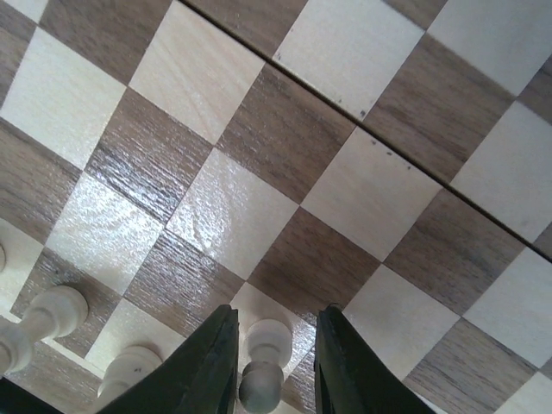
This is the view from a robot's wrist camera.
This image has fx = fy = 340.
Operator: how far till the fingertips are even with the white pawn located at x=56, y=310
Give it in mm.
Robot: 8 millimetres
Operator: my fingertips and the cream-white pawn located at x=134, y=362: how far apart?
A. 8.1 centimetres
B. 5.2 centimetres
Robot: B
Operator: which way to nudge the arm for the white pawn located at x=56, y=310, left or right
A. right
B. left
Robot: B
